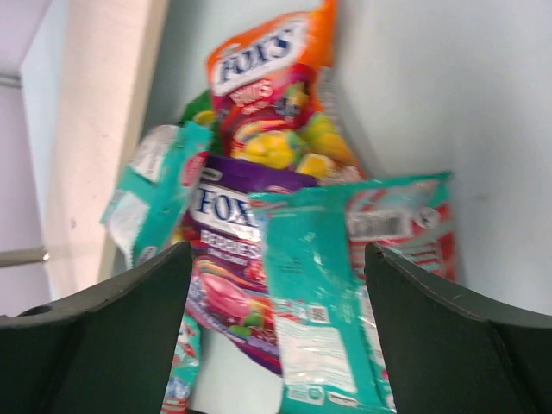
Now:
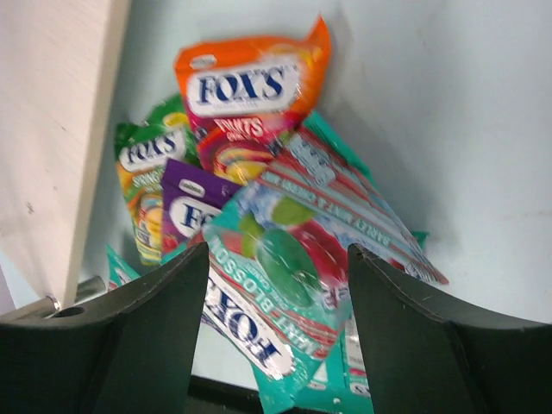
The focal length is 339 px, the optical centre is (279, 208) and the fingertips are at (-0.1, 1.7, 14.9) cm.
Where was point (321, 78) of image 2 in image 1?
[328, 29]
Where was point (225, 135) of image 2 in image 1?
[241, 111]
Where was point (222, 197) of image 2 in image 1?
[239, 179]
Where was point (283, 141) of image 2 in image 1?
[291, 95]
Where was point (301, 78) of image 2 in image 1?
[306, 29]
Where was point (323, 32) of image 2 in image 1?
out of view
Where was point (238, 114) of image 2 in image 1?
[250, 80]
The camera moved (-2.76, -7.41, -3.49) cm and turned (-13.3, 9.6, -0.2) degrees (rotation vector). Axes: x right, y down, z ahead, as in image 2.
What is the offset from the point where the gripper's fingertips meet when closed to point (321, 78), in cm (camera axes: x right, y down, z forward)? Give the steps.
Match in image 1: (328, 29)
Lens distortion: small
Corrected for the turn = (328, 29) rotated by (13.3, -9.6, 0.2) degrees = (275, -85)
Disparity in y = -85 - 78 = -163 px
Pixels from centre = -85 - 208 = -293 px
Depth = (focal length × move down - pixels from centre × move ahead) / disparity = (339 × (-7.41) - (-293) × (-3.49)) / (-163) = (-2511.99 - 1022.57) / (-163) = -3534.56 / (-163) = 21.7 cm
Right of the camera = (x - centre x) × depth / focal length = (321 - 279) × 21.7 / 339 = 2.7 cm
Down from the camera = (y - centre y) × depth / focal length = (78 - 208) × 21.7 / 339 = -8.3 cm
From the fingertips = (right, down, depth) - fingertips = (2.7, -8.3, 21.7) - (-0.1, 1.7, 14.9) = (2.8, -10.0, 6.8) cm
Would the fingertips close on that exact spot? no
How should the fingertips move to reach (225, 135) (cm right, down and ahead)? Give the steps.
Match in image 1: (241, 111)
Lens distortion: small
Corrected for the turn = (241, 111) rotated by (13.3, -9.6, 0.2) degrees = (175, 12)
Disparity in y = 12 - 135 = -123 px
Pixels from centre = 12 - 208 = -196 px
Depth = (focal length × move down - pixels from centre × move ahead) / disparity = (339 × (-7.41) - (-196) × (-3.49)) / (-123) = (-2511.99 - 684.04) / (-123) = -3196.03 / (-123) = 26.0 cm
Right of the camera = (x - centre x) × depth / focal length = (225 - 279) × 26.0 / 339 = -4.1 cm
Down from the camera = (y - centre y) × depth / focal length = (135 - 208) × 26.0 / 339 = -5.6 cm
From the fingertips = (right, down, depth) - fingertips = (-4.1, -5.6, 26.0) - (-0.1, 1.7, 14.9) = (-4.0, -7.3, 11.1) cm
Would the fingertips close on that exact spot? no
